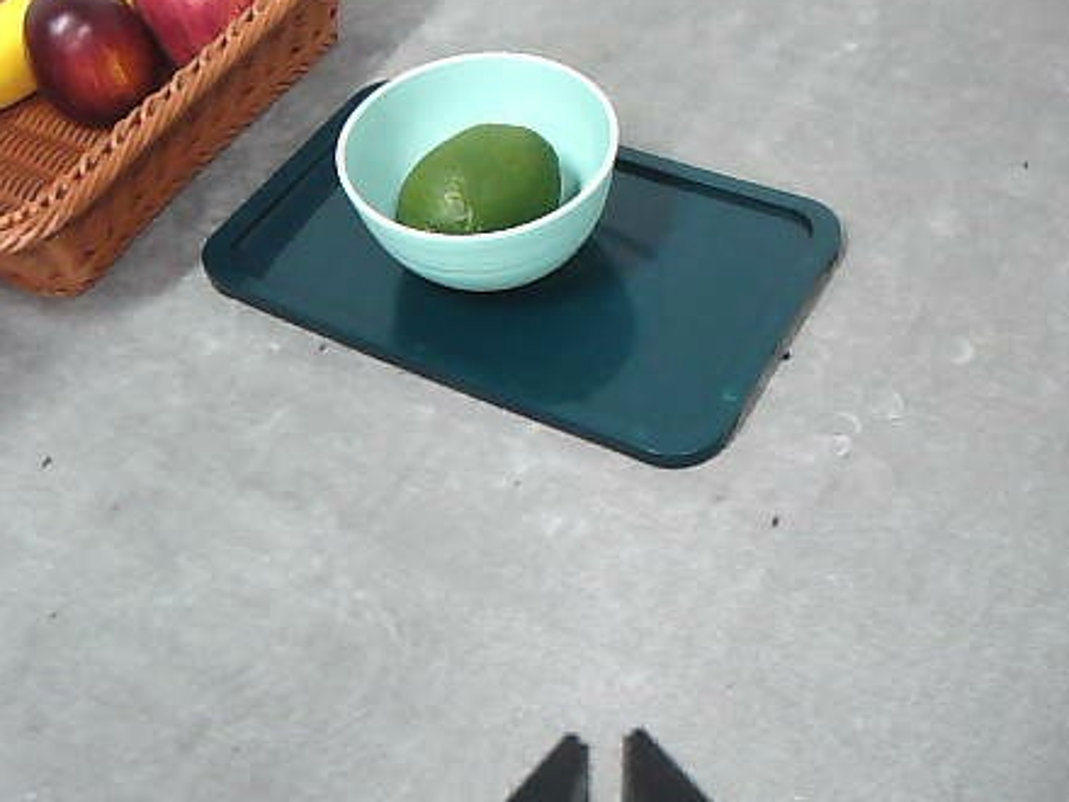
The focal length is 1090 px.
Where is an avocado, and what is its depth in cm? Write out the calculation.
Position in the image: (482, 178)
Edges: (402, 185), (559, 173)
Size in pixels = √((559 - 402)² + (185 - 173)²) = 157 px
Actual size ≈ 6.7 cm
Distance from the camera = focal length · actual size / size in pixels = 1090 · 6.7 / 157 = 46.5 cm
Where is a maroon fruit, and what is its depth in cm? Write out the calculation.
Position in the image: (86, 44)
Edges: (40, 96), (131, 5)
Size in pixels = √((131 - 40)² + (96 - 5)²) = 129 px
Actual size ≈ 6.3 cm
Distance from the camera = focal length · actual size / size in pixels = 1090 · 6.3 / 129 = 53.2 cm
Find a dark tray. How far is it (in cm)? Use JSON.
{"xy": [705, 314], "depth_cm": 48.0}
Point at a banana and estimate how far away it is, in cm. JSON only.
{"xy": [3, 44], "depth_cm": 54.6}
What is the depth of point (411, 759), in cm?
37.6
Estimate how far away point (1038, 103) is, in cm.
55.2
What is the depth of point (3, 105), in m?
0.562
